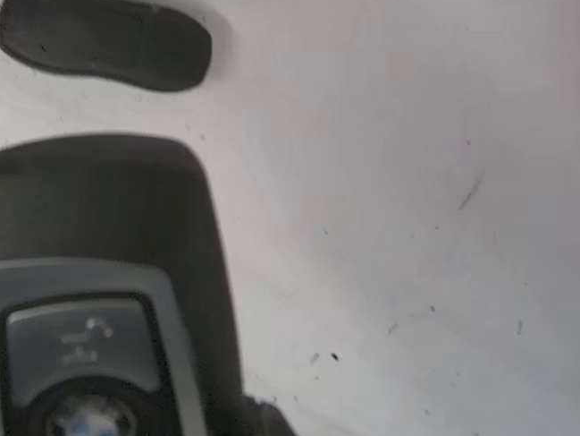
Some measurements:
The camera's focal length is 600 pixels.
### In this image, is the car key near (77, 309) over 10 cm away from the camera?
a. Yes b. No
b

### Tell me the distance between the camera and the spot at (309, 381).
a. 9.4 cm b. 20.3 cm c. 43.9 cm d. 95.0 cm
b

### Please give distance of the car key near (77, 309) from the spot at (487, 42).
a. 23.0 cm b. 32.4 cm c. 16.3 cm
c

